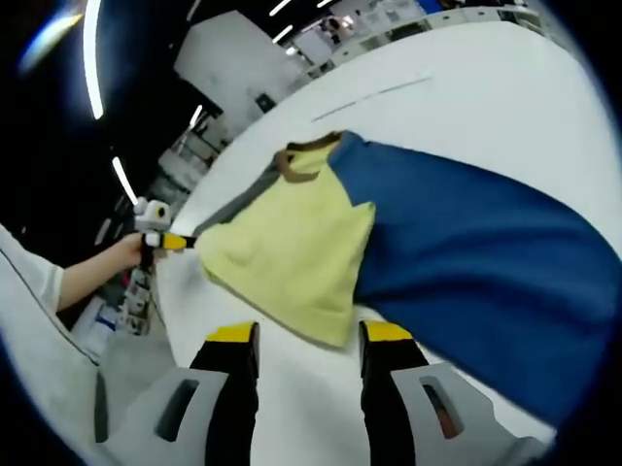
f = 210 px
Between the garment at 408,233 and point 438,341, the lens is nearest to point 438,341.
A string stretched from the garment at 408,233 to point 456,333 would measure 2.9 inches.
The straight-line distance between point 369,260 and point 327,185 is 4.3 inches.
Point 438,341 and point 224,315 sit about 9.4 inches from each other.
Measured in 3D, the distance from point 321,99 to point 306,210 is 17.9 inches.
